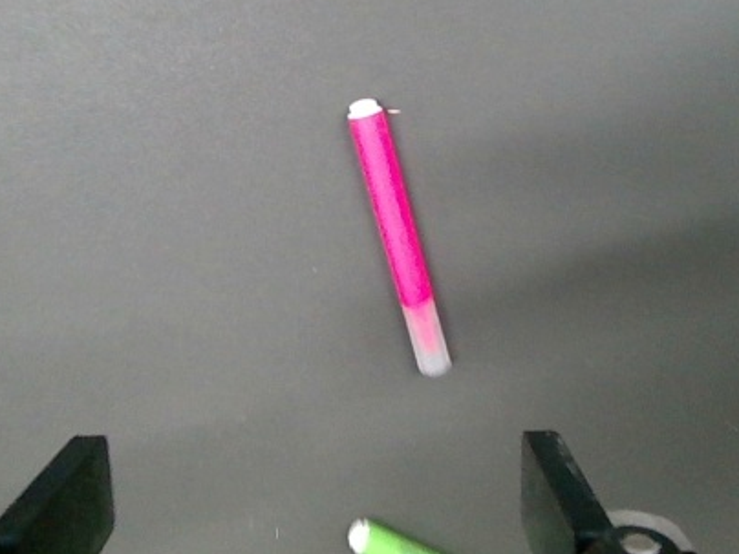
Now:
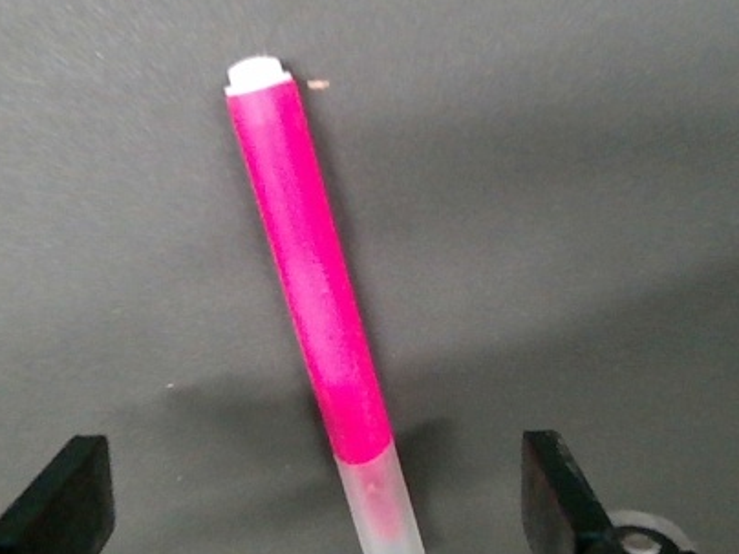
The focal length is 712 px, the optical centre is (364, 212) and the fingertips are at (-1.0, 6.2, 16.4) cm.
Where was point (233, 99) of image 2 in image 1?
[352, 121]
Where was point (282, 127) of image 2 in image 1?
[382, 139]
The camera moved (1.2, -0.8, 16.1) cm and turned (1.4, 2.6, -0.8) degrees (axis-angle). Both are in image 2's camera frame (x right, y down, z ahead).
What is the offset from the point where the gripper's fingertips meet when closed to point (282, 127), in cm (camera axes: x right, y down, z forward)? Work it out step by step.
Same point in image 1: (382, 139)
Lens distortion: small
With the camera's turn undone = (382, 139) rotated by (-1.4, -2.6, 0.8) degrees = (351, 157)
Disparity in x = 351 - 282 = 69 px
Pixels from centre = 351 - 364 = -13 px
Depth = (focal length · move right - pixels from centre · move ahead) / disparity = (712 · 1.2 - (-13) · 16.1) / 69 = (854.4 - (-209.3)) / 69 = 1063.7 / 69 = 15.4 cm
Right of the camera = (x - centre x) · depth / focal length = (282 - 364) · 15.4 / 712 = -1.8 cm
Down from the camera = (y - centre y) · depth / focal length = (127 - 212) · 15.4 / 712 = -1.8 cm
From the fingertips = (right, down, depth) - fingertips = (-1.8, -1.8, 15.4) - (-1.0, 6.2, 16.4) = (-0.8, -8.0, -1.0) cm
Between the fingers? no
